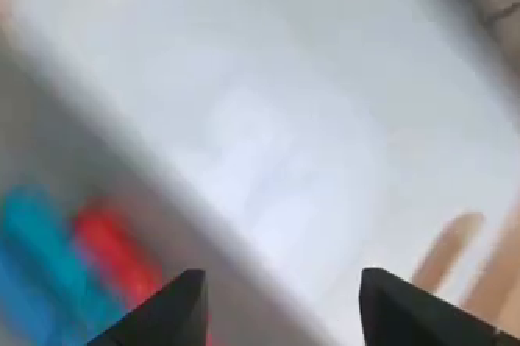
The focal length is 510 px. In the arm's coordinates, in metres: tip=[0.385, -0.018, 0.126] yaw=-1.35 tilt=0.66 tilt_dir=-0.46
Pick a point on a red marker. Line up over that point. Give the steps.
Red marker: at (103, 239)
Where the gripper would land: (139, 289)
Gap right in the picture ≈ -0.020 m
Gap up in the picture ≈ 0.019 m
Picture right, in the arm's axes = (cos(yaw), sin(yaw)) = (cos(-1.35), sin(-1.35)) = (0.219, -0.976)
Picture up, in the arm's axes = (-sin(yaw), cos(yaw)) = (0.976, 0.219)
Move = gap right × picture right + gap up × picture up = -0.020 × (0.219, -0.976) + 0.019 × (0.976, 0.219) = (0.014, 0.024) m
Goal = tip + move = (0.385, -0.018) + (0.014, 0.024) = (0.399, 0.006) m
Distance to move = √(0.014² + 0.024²) = 0.028 m
Already lined up (within 0.02 m)? 0.028 ≥ 0.02, so no
